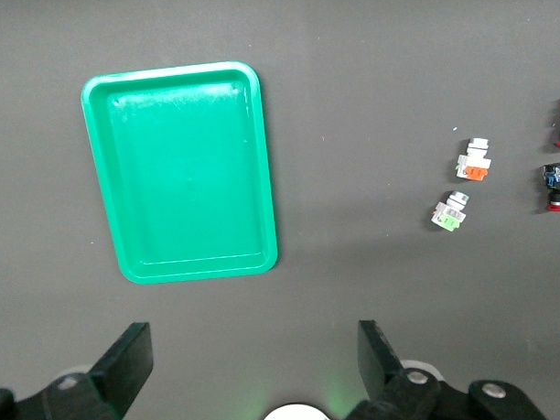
- true distance the green tray at 179,170 to the spot at 329,319: 37.1 cm
